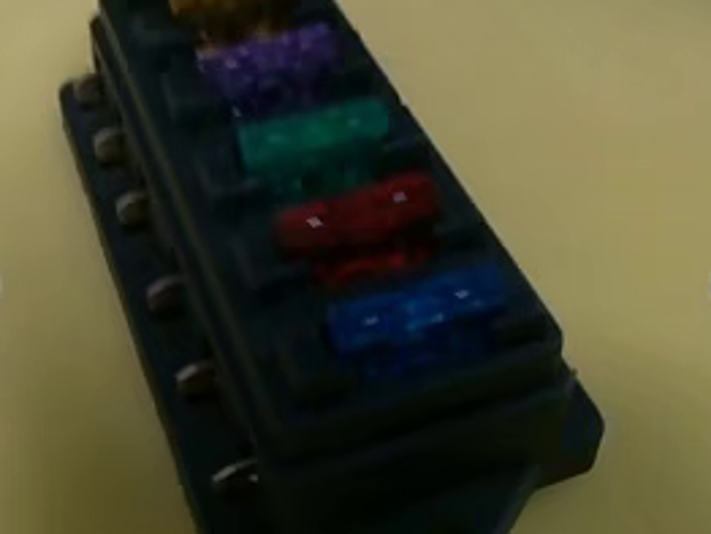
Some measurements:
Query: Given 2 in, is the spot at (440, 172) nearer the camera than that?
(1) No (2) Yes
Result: 1
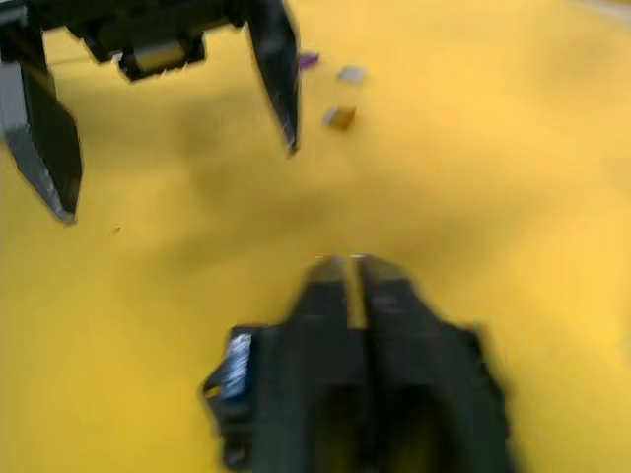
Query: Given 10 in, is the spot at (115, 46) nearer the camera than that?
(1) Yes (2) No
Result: 1
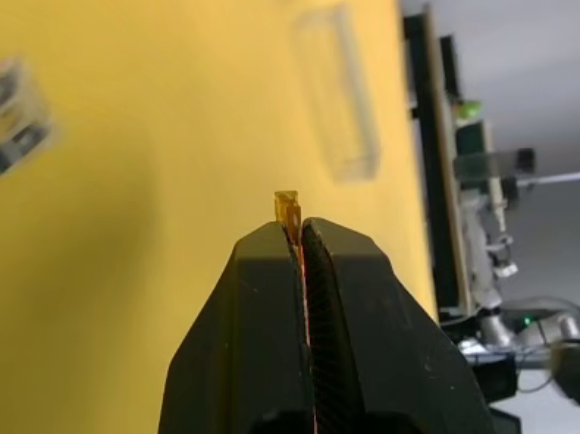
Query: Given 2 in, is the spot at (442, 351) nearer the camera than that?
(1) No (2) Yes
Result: 1
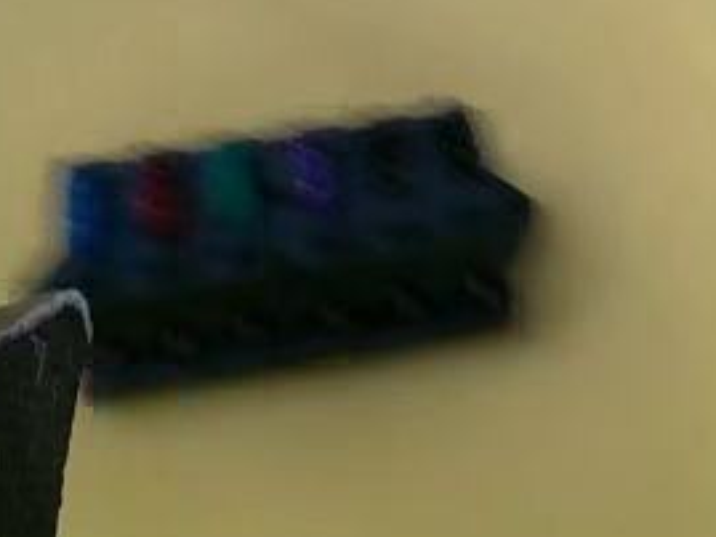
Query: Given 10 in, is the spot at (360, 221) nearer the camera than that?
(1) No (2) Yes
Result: 2
